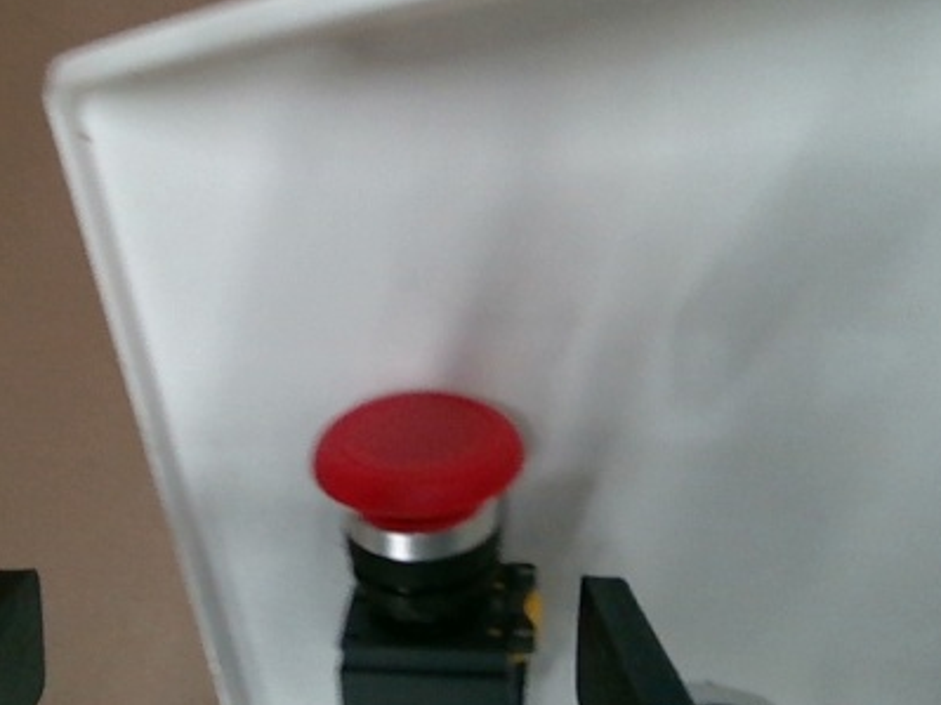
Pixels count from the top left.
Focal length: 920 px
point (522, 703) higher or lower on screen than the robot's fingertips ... lower
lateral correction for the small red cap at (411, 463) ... right
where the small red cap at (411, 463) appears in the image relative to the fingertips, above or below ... above
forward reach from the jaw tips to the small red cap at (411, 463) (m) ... 0.013
